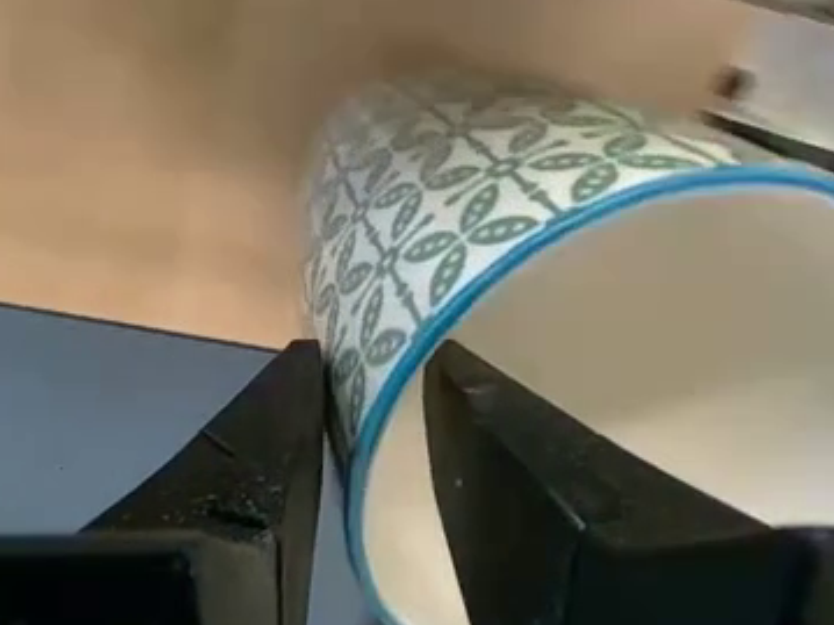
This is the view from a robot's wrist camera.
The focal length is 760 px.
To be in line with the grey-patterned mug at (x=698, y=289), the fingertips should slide 50 mm to the right.
